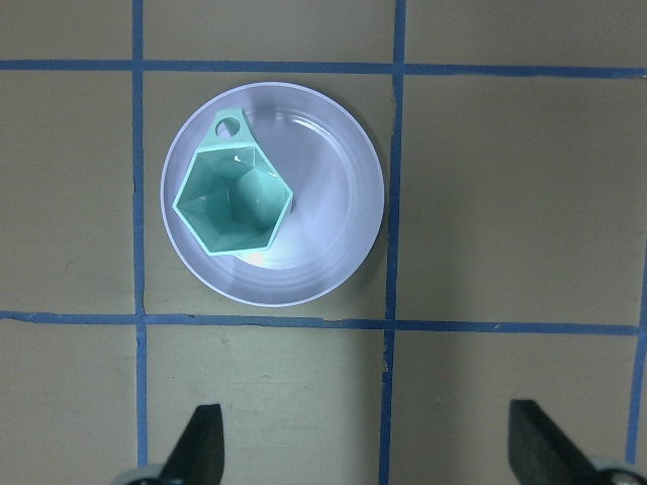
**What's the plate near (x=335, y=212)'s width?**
Approximately 20.5cm

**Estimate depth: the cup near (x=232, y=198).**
Approximately 44.2cm

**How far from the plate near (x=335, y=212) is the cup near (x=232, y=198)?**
Approximately 9.8cm

